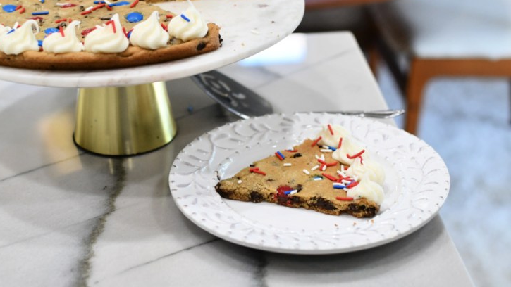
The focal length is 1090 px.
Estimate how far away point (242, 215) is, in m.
0.857
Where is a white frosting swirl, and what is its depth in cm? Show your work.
Position in the image: (107, 38)
Edge pixels: (84, 46), (122, 32)
Size in pixels = sqrt((122 - 84)^2 + (46 - 32)^2) = 40 px
True size ≈ 3.3 cm
Depth = focal length * true size / size in pixels = 1090 * 3.3 / 40 = 89.9 cm
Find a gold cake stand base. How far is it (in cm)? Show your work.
Position in the image: (123, 119)
Edge pixels: (75, 123), (171, 115)
Size in pixels = sqrt((171 - 75)^2 + (123 - 115)^2) = 96 px
True size ≈ 8.7 cm
Depth = focal length * true size / size in pixels = 1090 * 8.7 / 96 = 98.8 cm
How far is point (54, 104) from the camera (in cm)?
109.0
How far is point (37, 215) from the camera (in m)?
0.904
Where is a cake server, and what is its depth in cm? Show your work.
Position in the image: (255, 102)
Edge pixels: (192, 79), (403, 112)
Size in pixels = sqrt((403 - 192)^2 + (112 - 79)^2) = 214 px
True size ≈ 20.8 cm
Depth = focal length * true size / size in pixels = 1090 * 20.8 / 214 = 105.9 cm
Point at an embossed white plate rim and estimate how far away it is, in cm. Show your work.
Position in the image: (302, 225)
Edge pixels: (169, 183), (448, 189)
Size in pixels = sqrt((448 - 169)^2 + (189 - 183)^2) = 279 px
True size ≈ 22.2 cm
Depth = focal length * true size / size in pixels = 1090 * 22.2 / 279 = 86.7 cm
